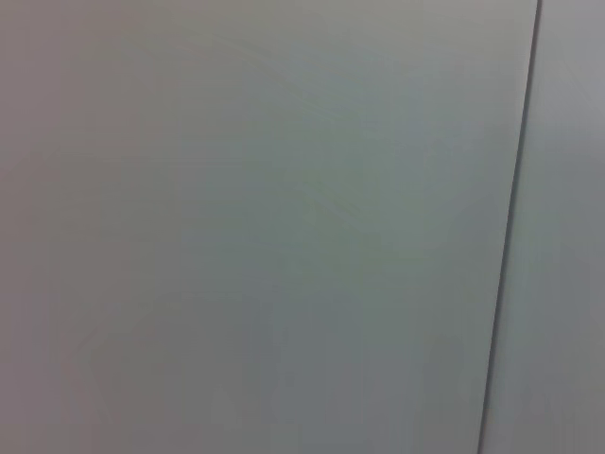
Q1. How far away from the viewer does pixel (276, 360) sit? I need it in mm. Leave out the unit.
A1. 325

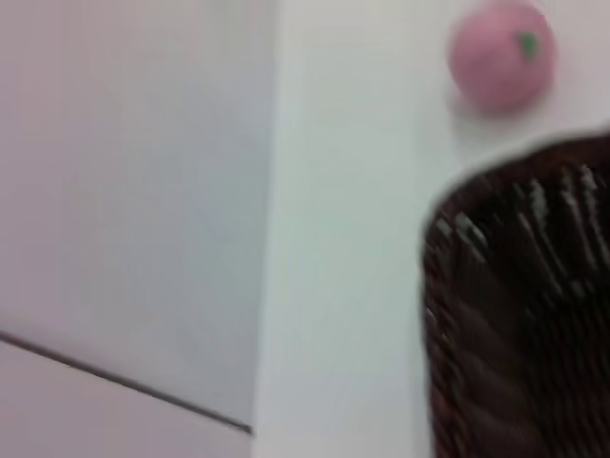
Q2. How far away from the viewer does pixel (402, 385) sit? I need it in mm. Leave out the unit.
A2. 369

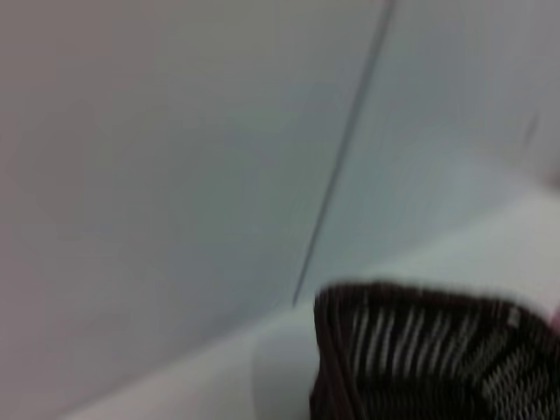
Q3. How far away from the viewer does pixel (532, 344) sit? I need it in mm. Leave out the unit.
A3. 445

